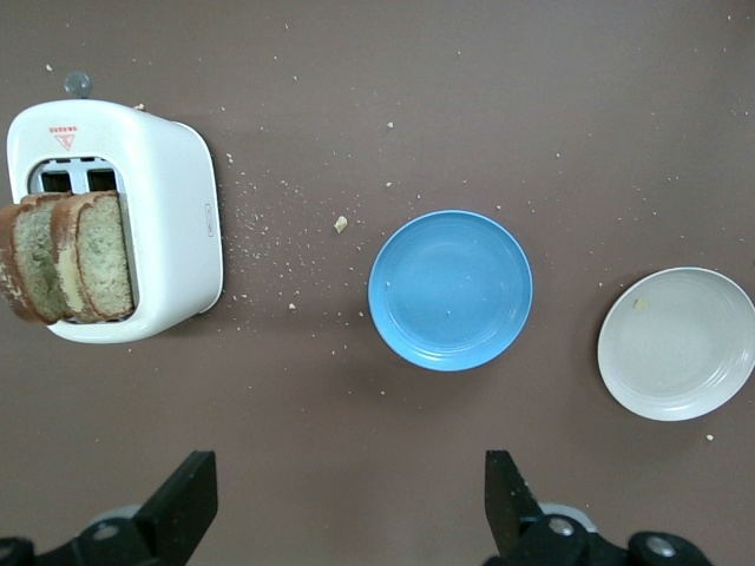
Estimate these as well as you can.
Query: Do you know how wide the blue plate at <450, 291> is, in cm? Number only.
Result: 19.6
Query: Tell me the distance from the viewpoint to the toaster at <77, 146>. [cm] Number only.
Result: 39.7
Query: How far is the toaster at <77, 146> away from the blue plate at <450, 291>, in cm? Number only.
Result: 41.2
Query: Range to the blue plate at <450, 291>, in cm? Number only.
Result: 56.9
